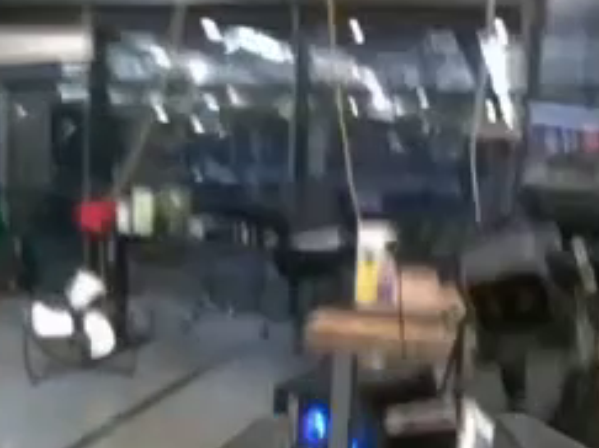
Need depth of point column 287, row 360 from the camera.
474 cm
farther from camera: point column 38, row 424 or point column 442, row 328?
Point column 38, row 424
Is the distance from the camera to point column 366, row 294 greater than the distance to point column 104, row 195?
No
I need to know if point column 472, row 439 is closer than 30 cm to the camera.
No
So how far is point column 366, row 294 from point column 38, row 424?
209 cm
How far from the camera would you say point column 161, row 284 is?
488 cm
